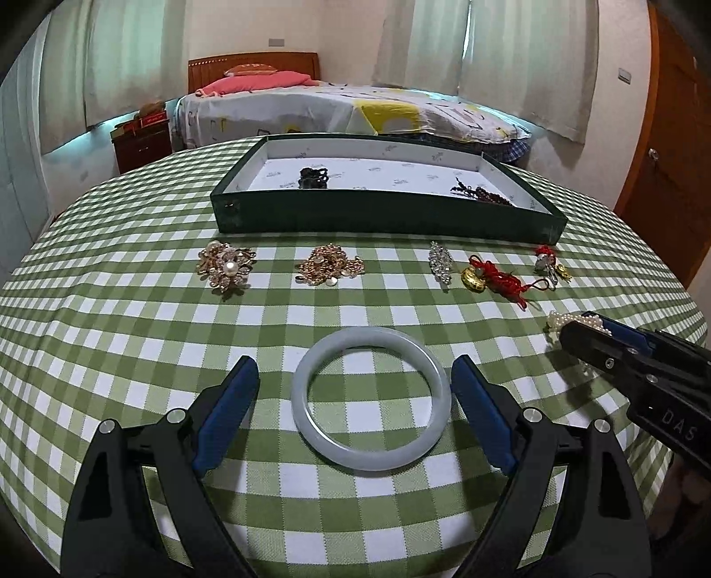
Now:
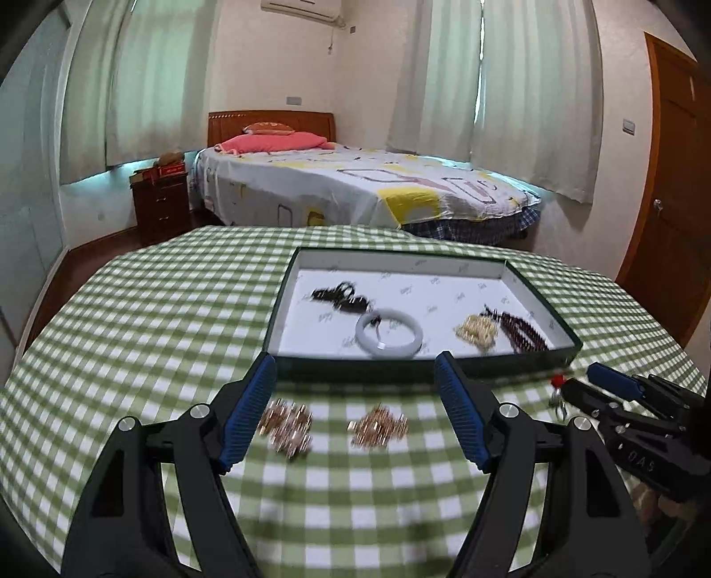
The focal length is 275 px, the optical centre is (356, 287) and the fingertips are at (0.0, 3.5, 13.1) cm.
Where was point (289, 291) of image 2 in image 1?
[252, 167]
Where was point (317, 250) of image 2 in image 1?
[285, 138]
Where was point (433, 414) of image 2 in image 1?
[395, 258]
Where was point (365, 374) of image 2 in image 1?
[321, 219]
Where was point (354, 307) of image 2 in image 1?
[320, 185]
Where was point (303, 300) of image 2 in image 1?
[268, 176]
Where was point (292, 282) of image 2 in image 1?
[258, 163]
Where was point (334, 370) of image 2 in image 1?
[285, 209]
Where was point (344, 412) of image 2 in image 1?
[292, 254]
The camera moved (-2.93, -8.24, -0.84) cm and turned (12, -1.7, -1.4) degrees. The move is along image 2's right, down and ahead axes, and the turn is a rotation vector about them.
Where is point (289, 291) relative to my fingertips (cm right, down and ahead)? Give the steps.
In image 1: (252, 167)
Lens distortion: too large to triangulate
Estimated depth ~ 31.2 cm
Right of the camera ~ -7.8 cm
Down from the camera ~ 0.5 cm
From the fingertips = (right, down, depth) - fingertips = (-7.8, 0.5, 31.2) - (0.0, 3.5, 13.1) = (-7.8, -3.0, 18.1) cm
Would the fingertips close on that exact spot? no
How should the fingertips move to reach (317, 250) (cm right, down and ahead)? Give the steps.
In image 1: (285, 138)
Lens distortion: too large to triangulate
Estimated depth ~ 37.8 cm
Right of the camera = (x - centre x) * depth / focal length = (317 - 356) * 37.8 / 275 = -5.4 cm
Down from the camera = (y - centre y) * depth / focal length = (250 - 287) * 37.8 / 275 = -5.1 cm
From the fingertips = (right, down, depth) - fingertips = (-5.4, -5.1, 37.8) - (0.0, 3.5, 13.1) = (-5.4, -8.6, 24.7) cm
Would the fingertips close on that exact spot? no
